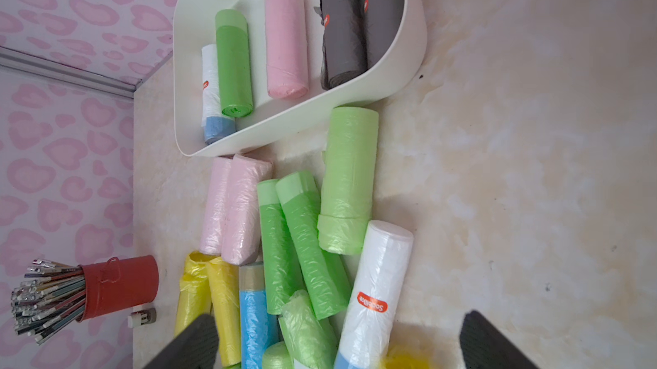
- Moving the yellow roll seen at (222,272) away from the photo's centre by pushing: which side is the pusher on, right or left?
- Right.
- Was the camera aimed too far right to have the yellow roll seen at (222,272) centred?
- Yes.
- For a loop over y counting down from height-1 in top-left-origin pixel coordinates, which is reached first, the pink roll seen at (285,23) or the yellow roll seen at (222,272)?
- The yellow roll.
